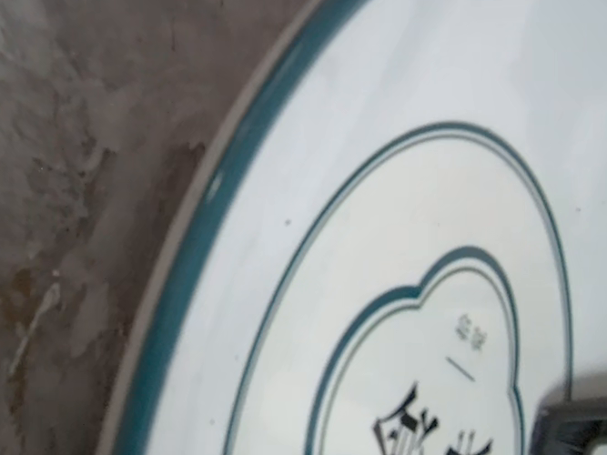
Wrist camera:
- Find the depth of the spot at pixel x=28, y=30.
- Depth: 8.5 cm.
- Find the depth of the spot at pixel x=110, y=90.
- Depth: 9.7 cm.
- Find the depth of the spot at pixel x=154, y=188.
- Depth: 10.5 cm.
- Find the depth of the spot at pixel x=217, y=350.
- Depth: 8.7 cm.
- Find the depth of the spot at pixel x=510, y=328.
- Depth: 17.2 cm.
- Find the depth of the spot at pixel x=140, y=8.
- Depth: 10.3 cm.
